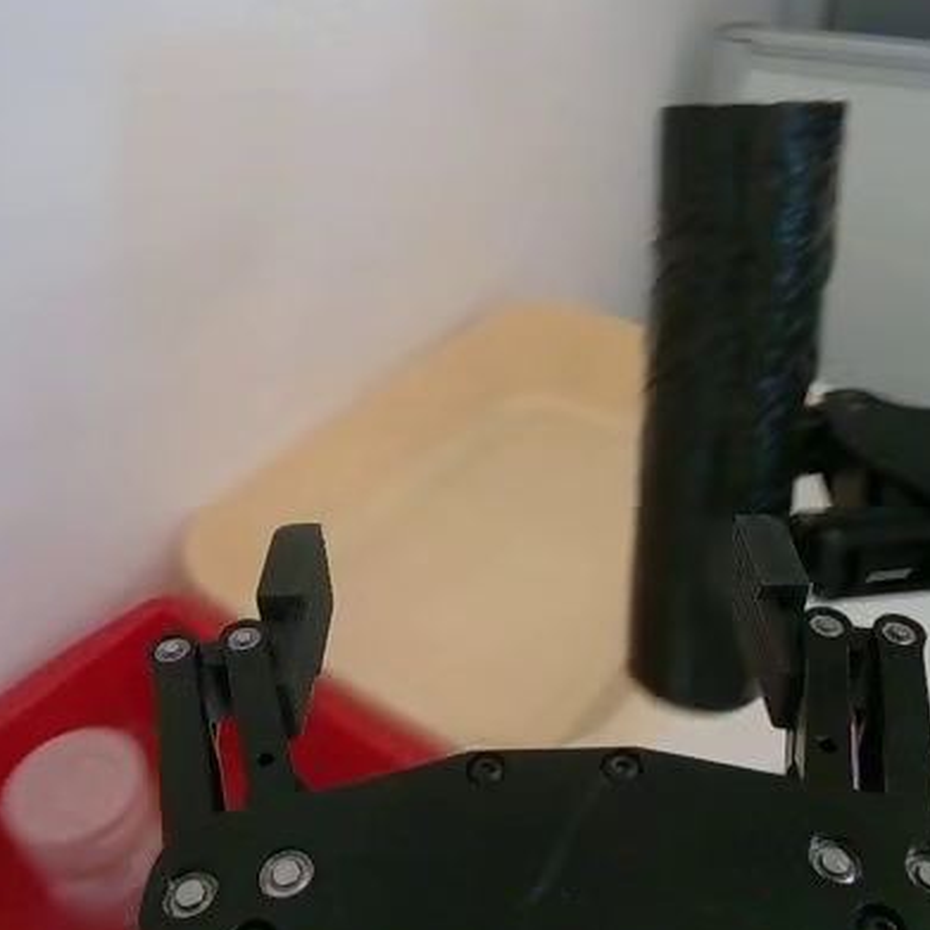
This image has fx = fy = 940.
Question: The dark cylinder — real length in centimeters? No need to be exact. Write numbers in words.
Answer: Seventeen centimetres.

Question: Let me know the depth of the dark cylinder. I need it in centimeters. No need to be exact. Write numbers in words.
Answer: Twenty-three centimetres.

Question: Judging by the image, how wide do you think the dark cylinder is in centimeters? No need to be exact. Write numbers in words.
Answer: Four centimetres.

